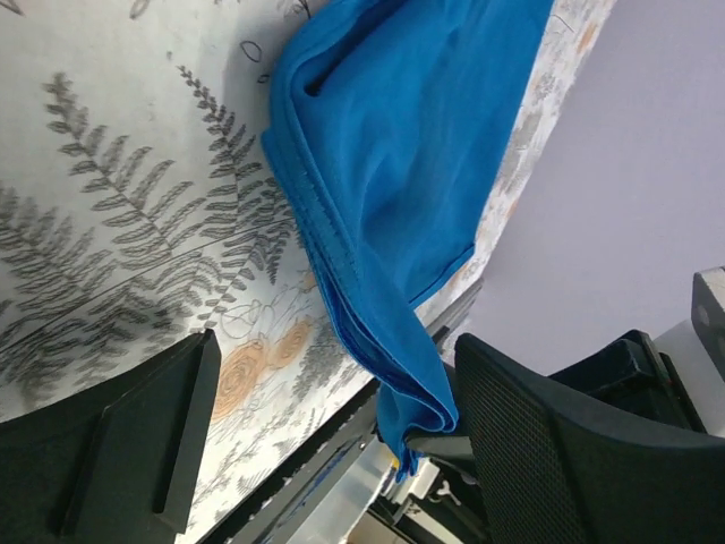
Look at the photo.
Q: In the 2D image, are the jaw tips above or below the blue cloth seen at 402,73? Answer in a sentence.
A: The jaw tips appear below the blue cloth seen at 402,73 in the 2D image.
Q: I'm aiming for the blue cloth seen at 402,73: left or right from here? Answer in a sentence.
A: In this image, the blue cloth seen at 402,73 sits on the gripper's right.
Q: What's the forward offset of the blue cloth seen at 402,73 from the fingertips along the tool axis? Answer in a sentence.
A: The gripper's remaining advance to be level with the blue cloth seen at 402,73 is 3.3 in.
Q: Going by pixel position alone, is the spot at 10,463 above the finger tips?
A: No.
